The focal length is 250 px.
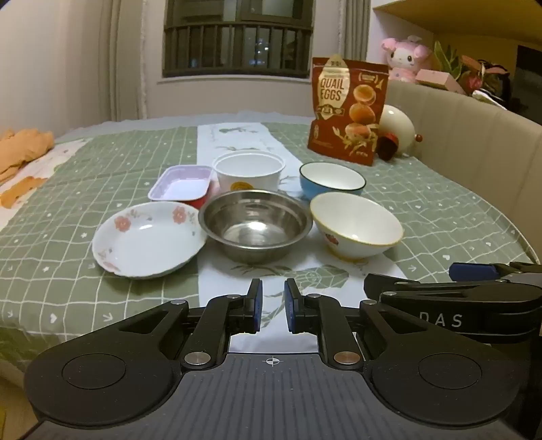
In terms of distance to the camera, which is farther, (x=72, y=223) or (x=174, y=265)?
(x=72, y=223)

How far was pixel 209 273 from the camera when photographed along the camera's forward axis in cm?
33.9

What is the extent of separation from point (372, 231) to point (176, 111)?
2264mm

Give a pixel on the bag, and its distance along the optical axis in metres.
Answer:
[349,108], 0.751 metres

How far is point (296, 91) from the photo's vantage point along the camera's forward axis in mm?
2198

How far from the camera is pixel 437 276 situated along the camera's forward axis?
348mm

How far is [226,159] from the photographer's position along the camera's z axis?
0.530 meters

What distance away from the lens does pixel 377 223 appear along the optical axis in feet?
1.353

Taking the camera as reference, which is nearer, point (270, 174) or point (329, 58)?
point (270, 174)

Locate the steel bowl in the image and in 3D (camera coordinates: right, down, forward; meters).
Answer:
(255, 225), at (-0.027, 0.001, 0.435)

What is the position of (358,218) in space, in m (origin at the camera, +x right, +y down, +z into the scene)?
(0.154, -0.011, 0.430)

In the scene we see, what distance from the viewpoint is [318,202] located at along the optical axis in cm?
41.0

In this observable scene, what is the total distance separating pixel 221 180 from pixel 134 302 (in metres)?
0.276

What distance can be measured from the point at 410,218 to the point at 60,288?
670 mm

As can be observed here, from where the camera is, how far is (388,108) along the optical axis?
83.3 centimetres

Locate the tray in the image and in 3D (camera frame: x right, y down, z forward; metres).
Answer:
[181,184], at (-0.209, -0.093, 0.561)

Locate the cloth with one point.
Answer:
(23, 149)

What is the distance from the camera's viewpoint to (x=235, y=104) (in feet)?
7.182

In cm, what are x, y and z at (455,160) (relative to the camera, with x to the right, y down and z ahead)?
(66.6, -23.0, 71.8)

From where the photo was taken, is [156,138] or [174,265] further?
[156,138]

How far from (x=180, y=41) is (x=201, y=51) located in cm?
23.8
